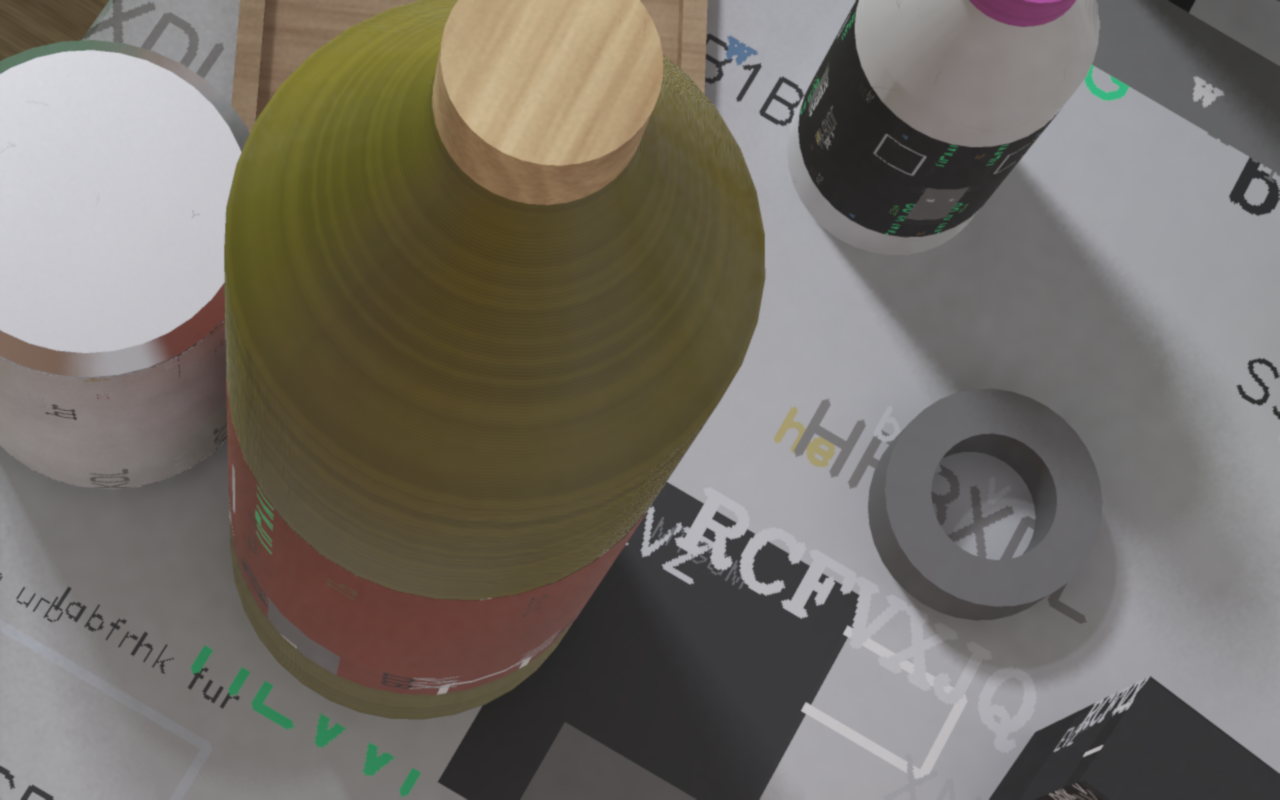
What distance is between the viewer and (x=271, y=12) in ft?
2.233

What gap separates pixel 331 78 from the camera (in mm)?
415

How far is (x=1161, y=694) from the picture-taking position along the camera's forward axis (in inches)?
22.71

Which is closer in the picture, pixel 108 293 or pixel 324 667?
pixel 108 293

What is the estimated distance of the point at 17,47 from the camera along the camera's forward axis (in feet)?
4.483

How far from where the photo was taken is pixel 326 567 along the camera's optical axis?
1.641 ft

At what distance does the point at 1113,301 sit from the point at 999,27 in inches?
5.36

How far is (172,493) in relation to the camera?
2.126 feet

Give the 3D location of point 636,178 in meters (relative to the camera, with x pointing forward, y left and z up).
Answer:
(0.382, 0.001, 0.032)

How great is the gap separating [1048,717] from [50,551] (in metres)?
0.249

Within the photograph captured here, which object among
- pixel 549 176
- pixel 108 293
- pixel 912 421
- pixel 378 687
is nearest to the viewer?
pixel 549 176

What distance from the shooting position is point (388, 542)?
1.499 feet

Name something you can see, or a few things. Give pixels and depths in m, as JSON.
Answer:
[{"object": "bottle", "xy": [470, 336], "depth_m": 0.392}]

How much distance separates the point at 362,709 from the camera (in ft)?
2.085

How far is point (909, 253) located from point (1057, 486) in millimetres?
75

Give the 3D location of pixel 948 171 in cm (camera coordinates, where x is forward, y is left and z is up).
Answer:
(63.0, -7.3, 5.4)

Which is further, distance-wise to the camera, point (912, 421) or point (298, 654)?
point (912, 421)

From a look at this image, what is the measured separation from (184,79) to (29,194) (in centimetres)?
4.1
